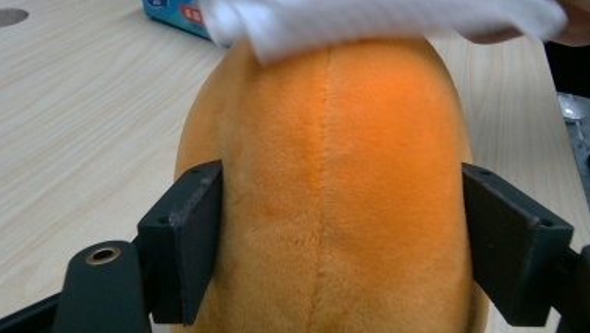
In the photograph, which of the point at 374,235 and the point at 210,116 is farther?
the point at 210,116

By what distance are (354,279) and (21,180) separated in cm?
21.0

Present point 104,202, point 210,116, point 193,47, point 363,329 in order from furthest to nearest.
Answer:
point 193,47
point 104,202
point 210,116
point 363,329

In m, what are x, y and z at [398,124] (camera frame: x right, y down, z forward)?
(0.023, -0.009, 0.075)

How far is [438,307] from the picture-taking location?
71mm

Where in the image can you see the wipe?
(365, 8)

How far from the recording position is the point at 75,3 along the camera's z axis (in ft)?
1.220

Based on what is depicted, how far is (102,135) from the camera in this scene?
0.225 metres

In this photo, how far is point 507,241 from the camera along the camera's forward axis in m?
0.073

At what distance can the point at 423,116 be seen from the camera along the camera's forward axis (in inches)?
3.08

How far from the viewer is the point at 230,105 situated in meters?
0.089

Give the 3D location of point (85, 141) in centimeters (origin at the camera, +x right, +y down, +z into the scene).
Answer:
(-13.4, -1.6, 22.0)

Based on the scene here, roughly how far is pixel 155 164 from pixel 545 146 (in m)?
0.265

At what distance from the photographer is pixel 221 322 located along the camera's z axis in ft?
0.254

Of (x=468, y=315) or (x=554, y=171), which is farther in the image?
(x=554, y=171)

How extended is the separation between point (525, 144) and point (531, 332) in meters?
0.141

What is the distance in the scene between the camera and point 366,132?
0.242ft

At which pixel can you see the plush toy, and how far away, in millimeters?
(334,169), 72 millimeters

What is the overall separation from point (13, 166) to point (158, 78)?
0.377 ft
